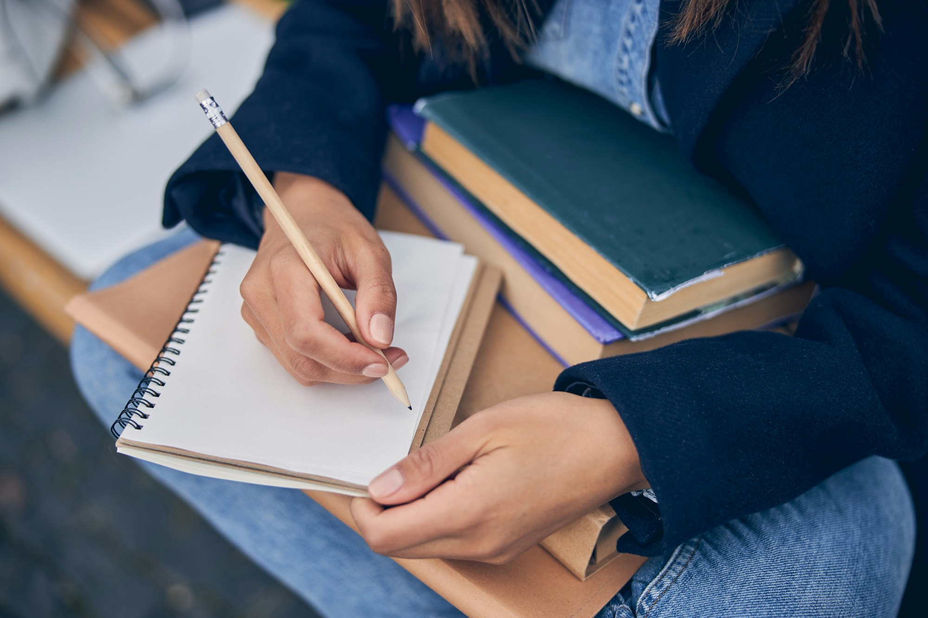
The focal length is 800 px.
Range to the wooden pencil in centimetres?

34.5 centimeters

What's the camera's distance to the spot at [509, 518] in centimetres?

31.5 centimeters

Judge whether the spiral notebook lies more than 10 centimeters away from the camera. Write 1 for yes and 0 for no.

1

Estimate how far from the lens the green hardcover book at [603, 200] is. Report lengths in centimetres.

42.0 centimeters

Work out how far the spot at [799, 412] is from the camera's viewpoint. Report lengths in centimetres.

34.8 centimeters

